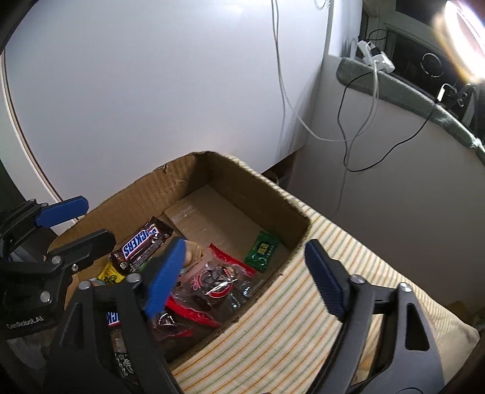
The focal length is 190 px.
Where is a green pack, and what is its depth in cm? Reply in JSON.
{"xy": [258, 257], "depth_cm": 19.0}
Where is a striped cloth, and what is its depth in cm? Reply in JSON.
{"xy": [276, 348], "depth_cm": 13.1}
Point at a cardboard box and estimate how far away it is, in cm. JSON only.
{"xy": [226, 205], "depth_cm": 24.4}
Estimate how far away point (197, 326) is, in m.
0.120
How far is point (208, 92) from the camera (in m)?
0.243
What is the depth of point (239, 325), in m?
0.148
